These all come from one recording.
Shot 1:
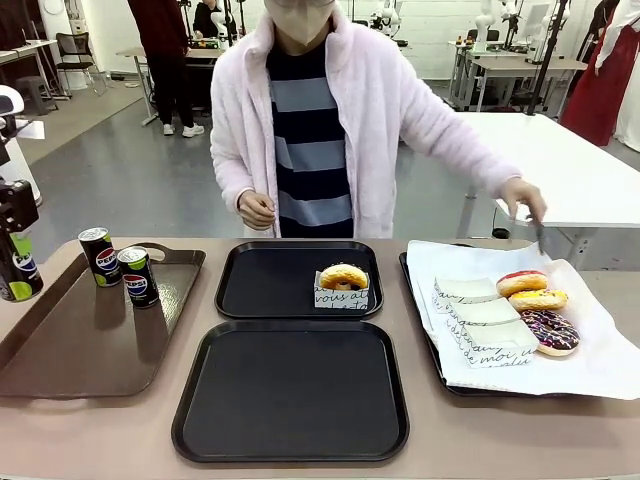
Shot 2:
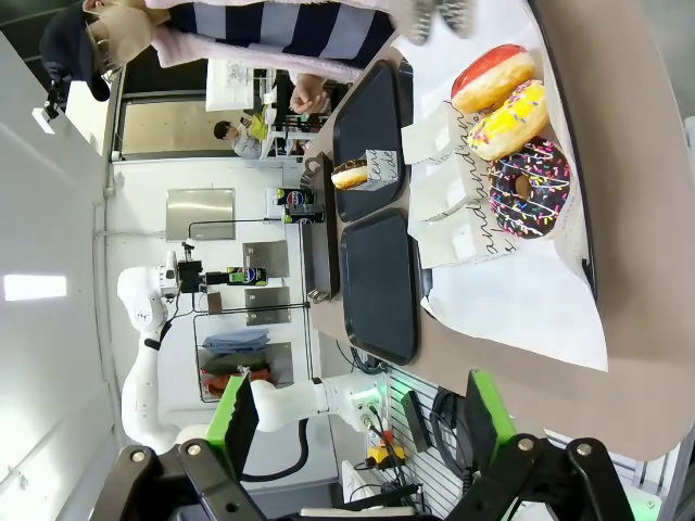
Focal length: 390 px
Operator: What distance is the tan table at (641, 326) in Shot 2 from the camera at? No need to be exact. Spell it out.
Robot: twenty-five centimetres
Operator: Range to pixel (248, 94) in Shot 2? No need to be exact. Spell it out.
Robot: two hundred fifty-six centimetres
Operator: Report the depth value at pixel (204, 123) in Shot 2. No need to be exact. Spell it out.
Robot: three hundred fifty-two centimetres
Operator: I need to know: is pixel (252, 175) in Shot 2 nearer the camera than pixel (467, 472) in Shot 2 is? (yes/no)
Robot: no
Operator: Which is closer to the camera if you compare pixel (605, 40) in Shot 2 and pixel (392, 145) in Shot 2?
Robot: pixel (605, 40) in Shot 2
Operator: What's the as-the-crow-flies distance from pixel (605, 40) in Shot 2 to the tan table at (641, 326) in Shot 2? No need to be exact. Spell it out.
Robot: twenty-five centimetres
